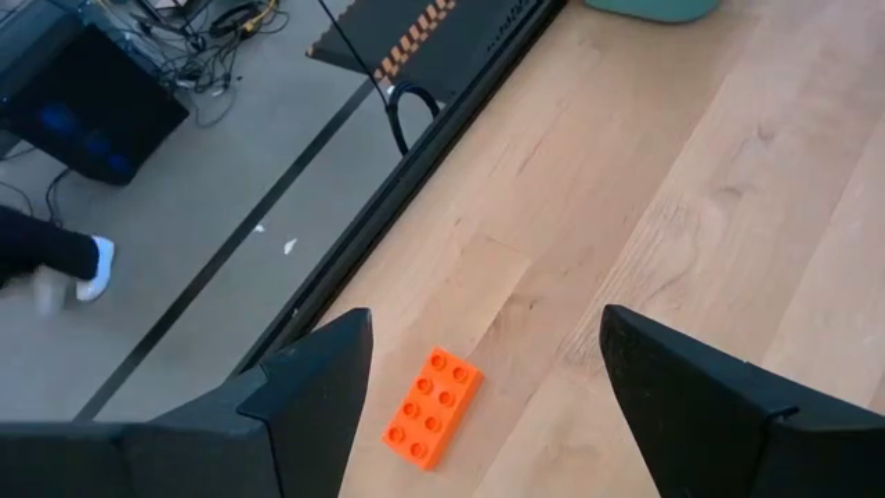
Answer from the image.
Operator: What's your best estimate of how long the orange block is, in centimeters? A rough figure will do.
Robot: 6
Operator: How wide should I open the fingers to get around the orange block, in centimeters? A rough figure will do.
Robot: 4
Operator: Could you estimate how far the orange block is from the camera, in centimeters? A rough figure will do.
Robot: 26
